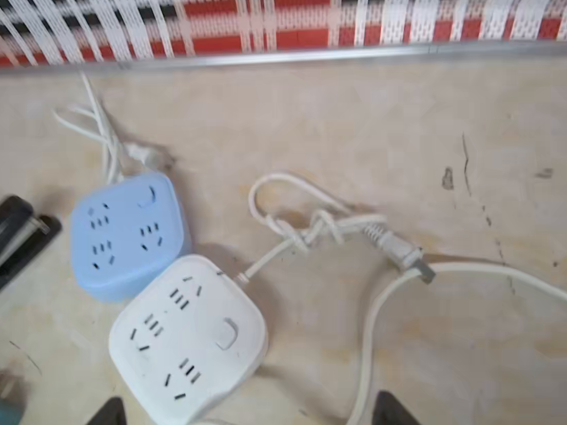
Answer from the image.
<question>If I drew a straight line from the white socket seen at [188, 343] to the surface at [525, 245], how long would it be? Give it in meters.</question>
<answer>About 0.267 meters.</answer>
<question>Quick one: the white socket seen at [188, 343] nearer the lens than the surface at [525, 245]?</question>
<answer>yes</answer>
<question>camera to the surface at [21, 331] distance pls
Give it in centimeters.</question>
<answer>About 27.3 centimeters from the camera.</answer>
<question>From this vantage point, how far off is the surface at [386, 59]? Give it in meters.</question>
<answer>Approximately 0.410 meters.</answer>
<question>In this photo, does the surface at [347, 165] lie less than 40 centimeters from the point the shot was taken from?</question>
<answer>yes</answer>
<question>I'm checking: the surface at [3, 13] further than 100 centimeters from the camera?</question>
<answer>no</answer>
